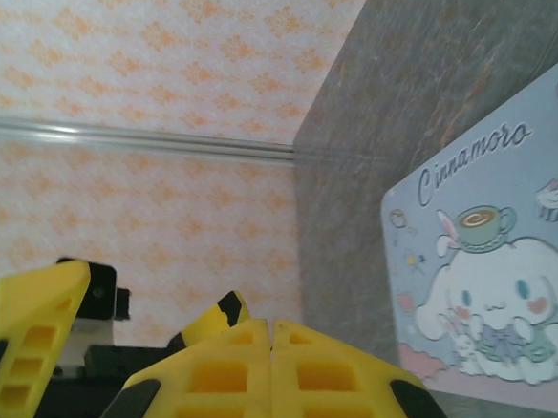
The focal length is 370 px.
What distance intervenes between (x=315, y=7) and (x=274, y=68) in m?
0.138

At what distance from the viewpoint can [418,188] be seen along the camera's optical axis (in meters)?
0.234

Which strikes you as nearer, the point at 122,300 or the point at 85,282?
the point at 85,282

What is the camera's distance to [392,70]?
0.421 metres

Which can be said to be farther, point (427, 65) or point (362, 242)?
point (362, 242)

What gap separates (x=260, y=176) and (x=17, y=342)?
74.1cm

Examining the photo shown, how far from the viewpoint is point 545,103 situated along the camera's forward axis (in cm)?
15.1

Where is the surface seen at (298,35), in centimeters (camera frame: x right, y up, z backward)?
(3.1, 27.1, -57.4)

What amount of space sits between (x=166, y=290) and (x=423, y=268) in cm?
60.0

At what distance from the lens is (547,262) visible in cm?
14.9

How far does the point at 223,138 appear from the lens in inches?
33.19

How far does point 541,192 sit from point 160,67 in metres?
0.620

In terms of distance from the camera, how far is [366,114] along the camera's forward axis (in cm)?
48.1

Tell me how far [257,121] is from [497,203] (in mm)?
659

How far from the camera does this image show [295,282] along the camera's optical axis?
0.796 m

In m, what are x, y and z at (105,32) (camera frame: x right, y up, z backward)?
(-0.268, 0.272, -0.561)

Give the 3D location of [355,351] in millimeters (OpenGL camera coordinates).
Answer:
(15, -28, -75)

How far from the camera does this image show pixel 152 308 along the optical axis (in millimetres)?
710

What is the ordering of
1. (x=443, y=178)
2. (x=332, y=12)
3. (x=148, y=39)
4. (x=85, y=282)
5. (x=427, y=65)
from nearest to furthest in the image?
1. (x=85, y=282)
2. (x=443, y=178)
3. (x=427, y=65)
4. (x=332, y=12)
5. (x=148, y=39)

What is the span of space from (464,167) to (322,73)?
1.665ft

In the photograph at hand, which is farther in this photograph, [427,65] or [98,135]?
[98,135]

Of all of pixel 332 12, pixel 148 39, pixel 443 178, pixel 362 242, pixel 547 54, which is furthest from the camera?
pixel 148 39

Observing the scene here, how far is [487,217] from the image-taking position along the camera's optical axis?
179 mm
